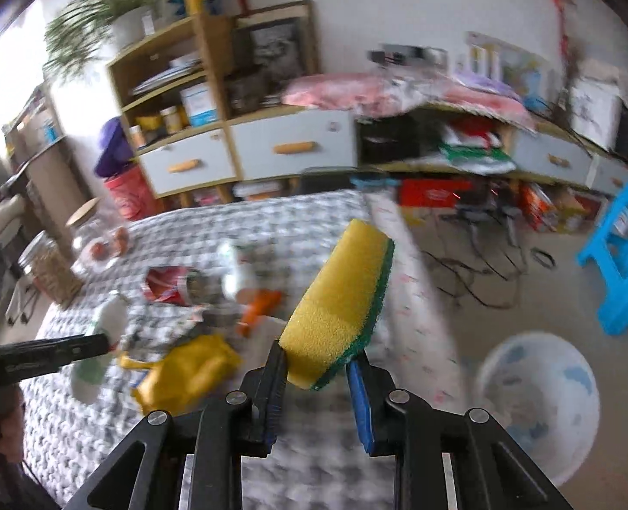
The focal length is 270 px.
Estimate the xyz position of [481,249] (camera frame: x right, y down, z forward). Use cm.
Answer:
(54.3, -3.0, 74.5)

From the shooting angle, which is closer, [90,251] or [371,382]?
[371,382]

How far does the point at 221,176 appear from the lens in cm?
85.9

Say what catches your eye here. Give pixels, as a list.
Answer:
- white basin (541,404)

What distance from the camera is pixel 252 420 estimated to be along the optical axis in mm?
65

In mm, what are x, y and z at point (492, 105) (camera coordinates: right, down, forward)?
(567, -503, 618)

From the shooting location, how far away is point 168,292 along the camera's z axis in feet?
0.983

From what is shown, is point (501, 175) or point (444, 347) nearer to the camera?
point (444, 347)

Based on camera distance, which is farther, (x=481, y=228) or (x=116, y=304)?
(x=481, y=228)

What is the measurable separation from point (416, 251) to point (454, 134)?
2.174 ft

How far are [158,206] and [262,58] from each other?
2.409 ft

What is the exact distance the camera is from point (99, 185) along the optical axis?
38.17 inches

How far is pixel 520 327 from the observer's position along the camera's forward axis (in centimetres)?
52.7

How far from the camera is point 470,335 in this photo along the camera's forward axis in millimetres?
548

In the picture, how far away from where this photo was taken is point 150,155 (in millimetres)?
789

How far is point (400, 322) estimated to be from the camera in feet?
0.883

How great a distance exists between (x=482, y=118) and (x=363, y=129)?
1.508ft

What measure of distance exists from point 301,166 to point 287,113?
0.574 ft
